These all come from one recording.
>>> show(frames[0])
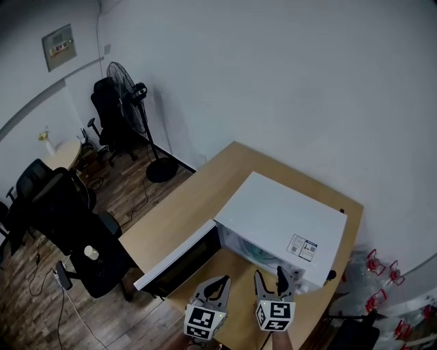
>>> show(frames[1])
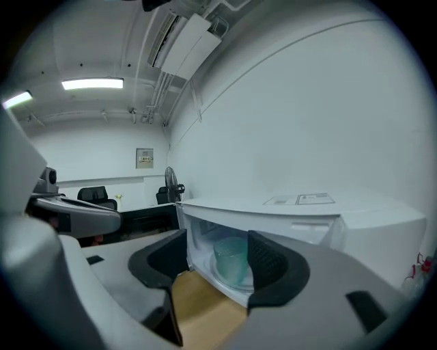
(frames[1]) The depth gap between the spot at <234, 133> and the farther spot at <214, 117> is 21 centimetres.
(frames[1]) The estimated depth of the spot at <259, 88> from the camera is 71 centimetres.
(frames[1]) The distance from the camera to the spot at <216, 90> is 115 centimetres.
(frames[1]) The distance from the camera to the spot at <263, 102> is 71 centimetres.
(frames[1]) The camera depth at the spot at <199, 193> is 156 centimetres.
